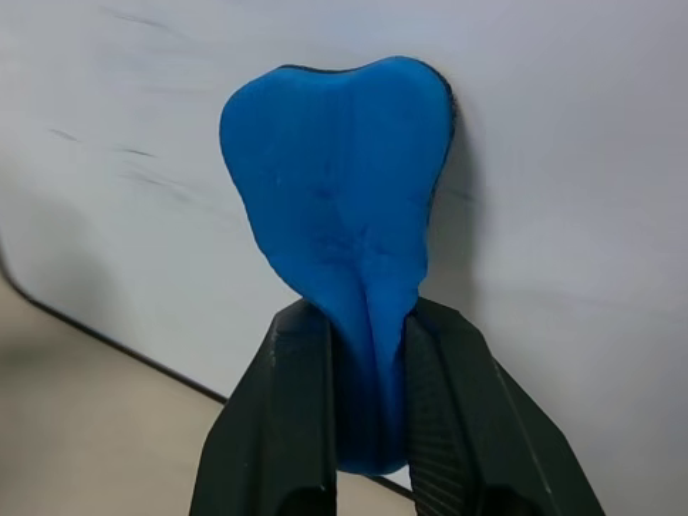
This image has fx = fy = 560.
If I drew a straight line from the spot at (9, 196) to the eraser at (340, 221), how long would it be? About 0.122m.
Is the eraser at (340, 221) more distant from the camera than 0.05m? Yes.
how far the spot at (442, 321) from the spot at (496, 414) About 0.019m.
